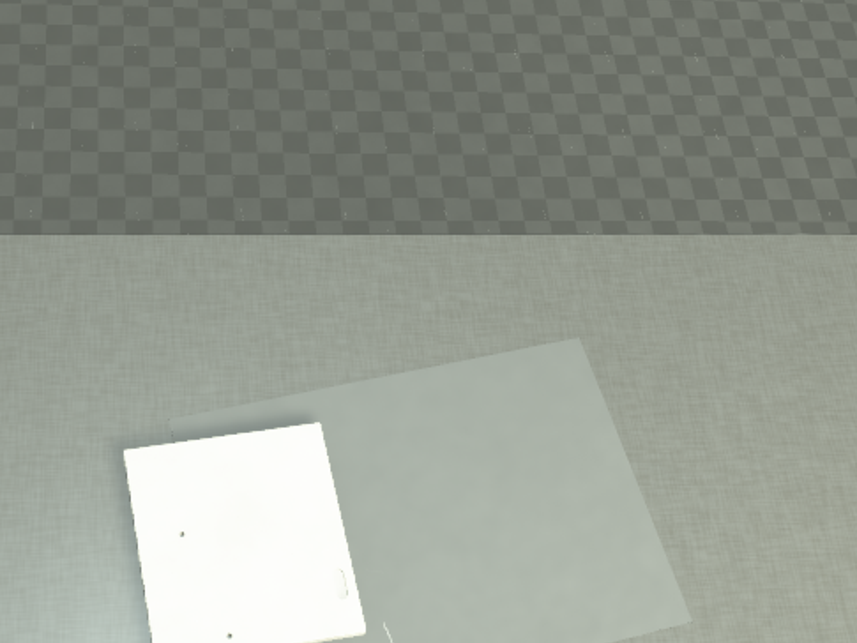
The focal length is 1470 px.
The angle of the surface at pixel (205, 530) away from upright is 90°.
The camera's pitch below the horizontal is 60°.
